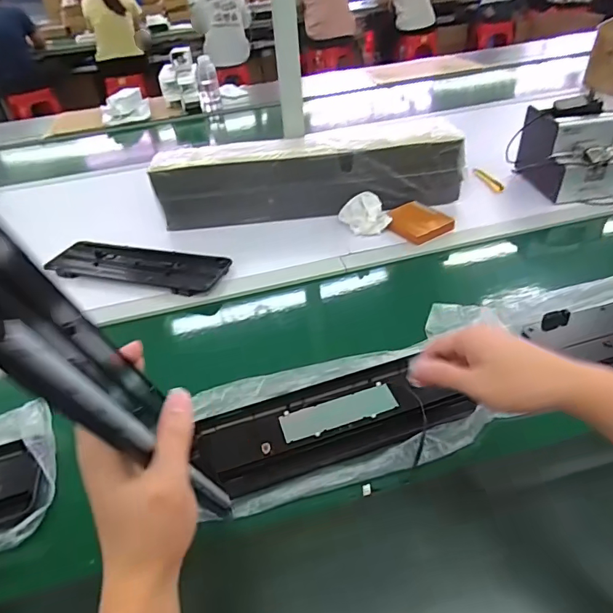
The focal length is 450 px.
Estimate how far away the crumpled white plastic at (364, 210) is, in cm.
87.2
